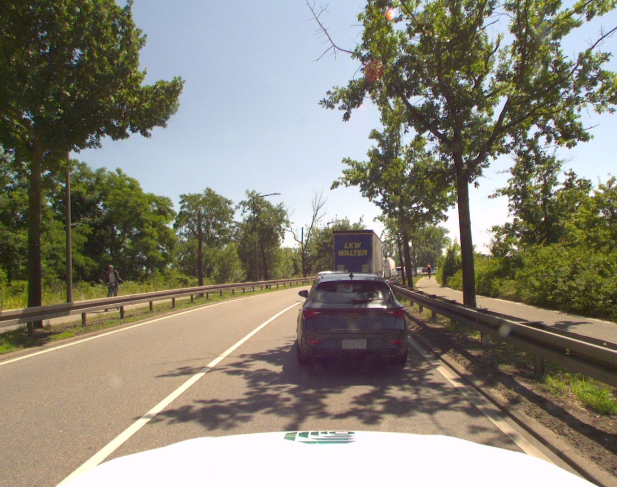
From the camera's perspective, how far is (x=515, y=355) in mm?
6646

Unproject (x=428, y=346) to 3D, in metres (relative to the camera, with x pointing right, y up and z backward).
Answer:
(2.22, -1.89, -7.94)

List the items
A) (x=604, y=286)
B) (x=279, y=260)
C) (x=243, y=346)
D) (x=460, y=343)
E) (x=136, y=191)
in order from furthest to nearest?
(x=279, y=260)
(x=136, y=191)
(x=604, y=286)
(x=243, y=346)
(x=460, y=343)

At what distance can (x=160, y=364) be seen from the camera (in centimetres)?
689

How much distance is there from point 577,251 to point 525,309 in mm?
2176

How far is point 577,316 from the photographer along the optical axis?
34.2ft

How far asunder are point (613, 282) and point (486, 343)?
4466 millimetres

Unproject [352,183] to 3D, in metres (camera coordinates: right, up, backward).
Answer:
(2.25, 3.07, -22.73)

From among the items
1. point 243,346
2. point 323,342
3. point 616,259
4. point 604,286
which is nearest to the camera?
point 323,342

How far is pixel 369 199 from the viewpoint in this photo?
23079 millimetres

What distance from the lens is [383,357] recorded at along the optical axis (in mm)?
5864

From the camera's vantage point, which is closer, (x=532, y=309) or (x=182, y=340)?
(x=182, y=340)

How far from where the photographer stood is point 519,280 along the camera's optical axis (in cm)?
1524

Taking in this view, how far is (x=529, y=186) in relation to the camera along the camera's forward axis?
19264 millimetres

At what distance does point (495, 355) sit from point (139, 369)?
5512 millimetres

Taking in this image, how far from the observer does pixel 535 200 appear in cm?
2054

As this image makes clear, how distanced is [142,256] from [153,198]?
6.01m

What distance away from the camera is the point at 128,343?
9.06 metres

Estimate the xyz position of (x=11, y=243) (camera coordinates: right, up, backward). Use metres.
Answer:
(-16.76, -0.05, -24.77)

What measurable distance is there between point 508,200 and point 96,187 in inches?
1306

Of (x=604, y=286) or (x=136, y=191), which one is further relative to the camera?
(x=136, y=191)

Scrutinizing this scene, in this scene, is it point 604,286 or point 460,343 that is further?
point 604,286

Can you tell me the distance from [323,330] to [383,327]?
824 millimetres
